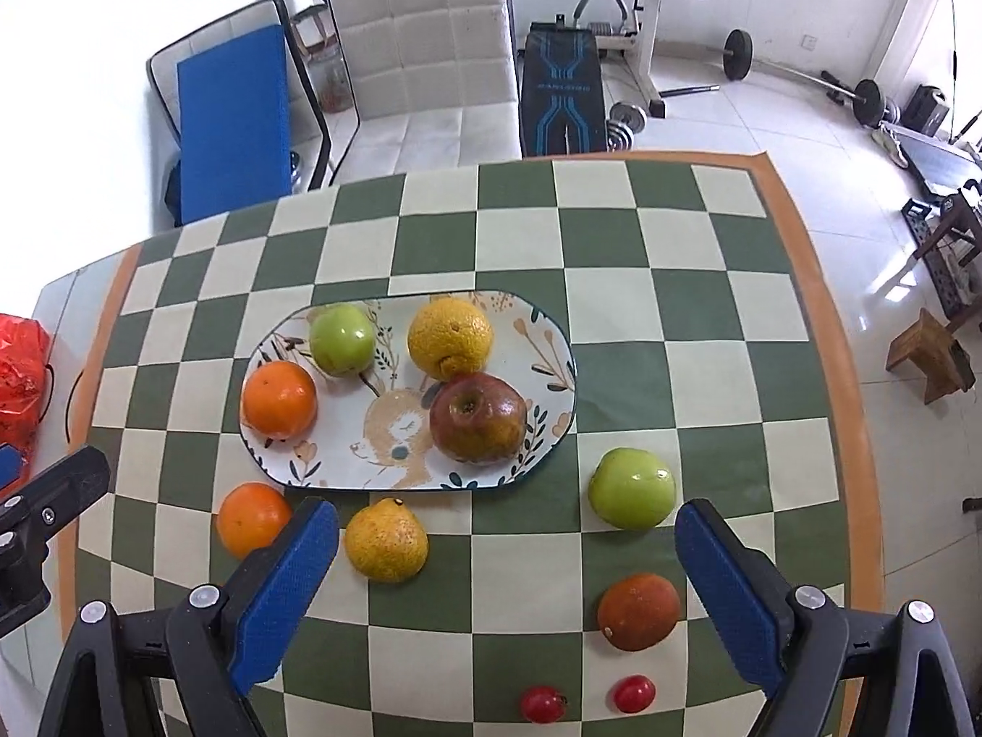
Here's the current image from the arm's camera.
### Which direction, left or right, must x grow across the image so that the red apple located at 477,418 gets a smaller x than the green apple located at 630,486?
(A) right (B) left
A

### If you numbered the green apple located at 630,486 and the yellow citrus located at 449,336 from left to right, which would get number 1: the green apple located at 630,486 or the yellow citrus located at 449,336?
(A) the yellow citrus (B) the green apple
A

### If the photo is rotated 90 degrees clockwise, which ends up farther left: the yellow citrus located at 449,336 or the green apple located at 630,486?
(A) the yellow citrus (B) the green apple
B

